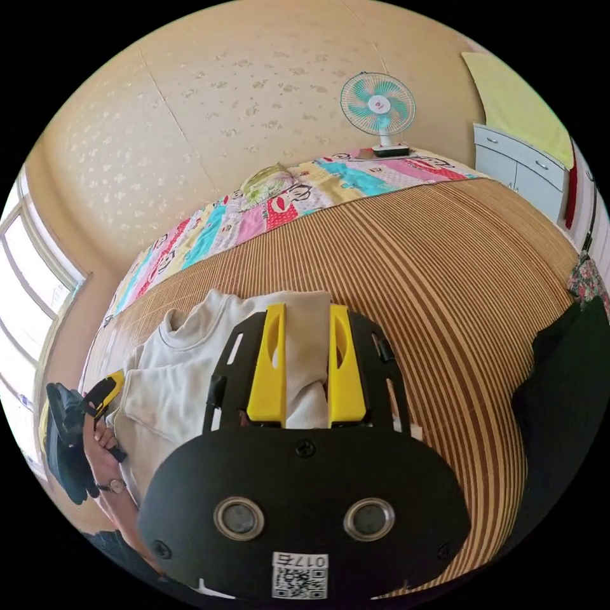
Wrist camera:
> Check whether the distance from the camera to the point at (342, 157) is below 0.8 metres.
no
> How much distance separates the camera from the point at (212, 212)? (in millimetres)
Depth: 1067 millimetres.
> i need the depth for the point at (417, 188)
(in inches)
19.7 inches from the camera.
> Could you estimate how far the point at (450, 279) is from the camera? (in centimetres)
It's 28.0 centimetres away.
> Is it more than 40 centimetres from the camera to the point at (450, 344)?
no
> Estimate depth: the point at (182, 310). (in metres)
It's roughly 0.484 metres from the lens.
